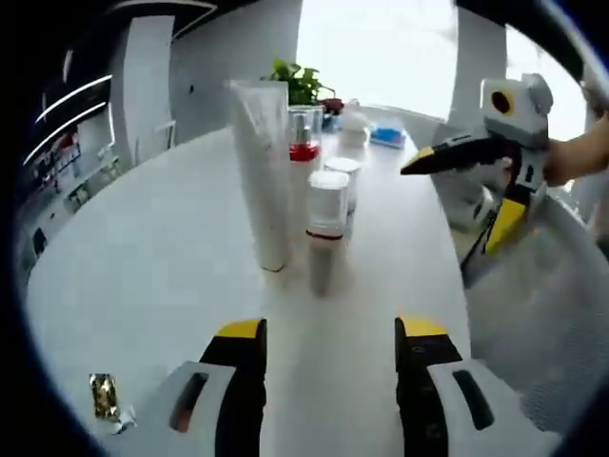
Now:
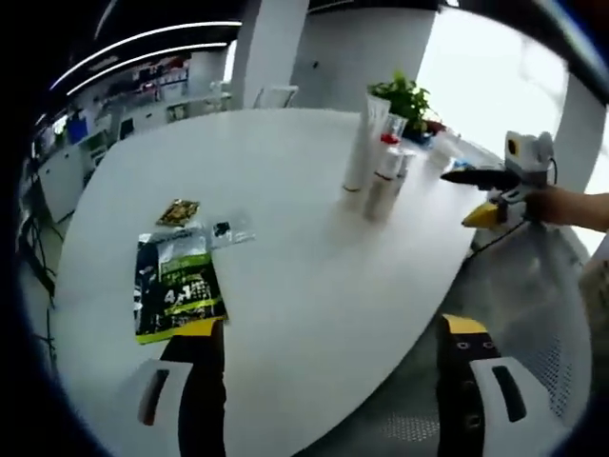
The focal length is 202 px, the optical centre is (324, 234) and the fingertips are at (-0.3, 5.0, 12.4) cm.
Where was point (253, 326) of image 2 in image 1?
out of view
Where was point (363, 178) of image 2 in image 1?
[287, 240]
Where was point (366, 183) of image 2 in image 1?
[294, 246]
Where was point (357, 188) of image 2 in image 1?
[280, 262]
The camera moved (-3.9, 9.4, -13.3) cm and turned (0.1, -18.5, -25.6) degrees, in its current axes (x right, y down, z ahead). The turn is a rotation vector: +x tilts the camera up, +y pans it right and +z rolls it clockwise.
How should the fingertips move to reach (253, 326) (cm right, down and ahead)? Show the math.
In image 1: out of view, so can't triangulate
Depth ≈ 17.3 cm
Right of the camera ≈ -6.9 cm
Down from the camera ≈ 8.9 cm
Offset = (right, down, depth) - fingertips = (-6.9, 8.9, 17.3) - (-0.3, 5.0, 12.4) = (-6.6, 3.9, 4.9) cm
If I closed now, would that point be between the fingertips? no
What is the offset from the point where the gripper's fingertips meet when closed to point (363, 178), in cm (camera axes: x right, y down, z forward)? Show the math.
In image 1: (287, 240)
Lens distortion: small
Without the rotation = (287, 240) rotated by (-0.1, 18.5, 25.6) degrees = (352, 238)
Parallax in y = 238 - 178 = 60 px
Pixels from centre = 238 - 234 = 4 px
Depth = (focal length × move down - pixels from centre × move ahead) / parallax = (202 × 9.4 - 4 × (-13.3)) / 60 = (1898.8 - (-53.2)) / 60 = 1952 / 60 = 32.5 cm
Right of the camera ≈ 6.6 cm
Down from the camera ≈ -9.3 cm
Offset = (right, down, depth) - fingertips = (6.6, -9.3, 32.5) - (-0.3, 5.0, 12.4) = (6.9, -14.3, 20.1) cm
If I closed now, would that point be between the fingertips? no
